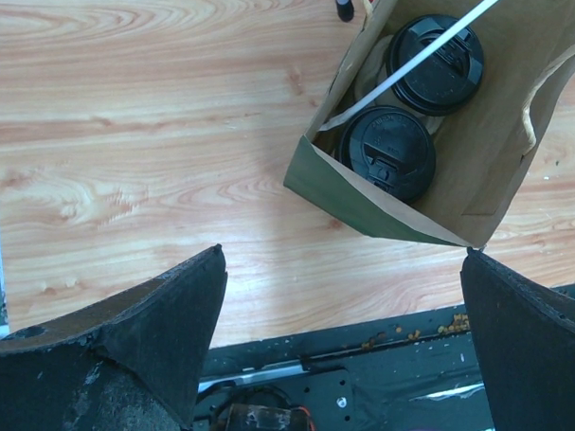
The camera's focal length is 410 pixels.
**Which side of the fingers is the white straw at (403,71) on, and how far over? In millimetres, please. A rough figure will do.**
right 43 mm

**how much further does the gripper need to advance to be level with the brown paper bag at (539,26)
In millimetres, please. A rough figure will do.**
228 mm

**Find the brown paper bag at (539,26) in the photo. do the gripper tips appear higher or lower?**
lower

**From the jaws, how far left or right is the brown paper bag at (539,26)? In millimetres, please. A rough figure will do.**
right 150 mm

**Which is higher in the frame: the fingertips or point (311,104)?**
point (311,104)

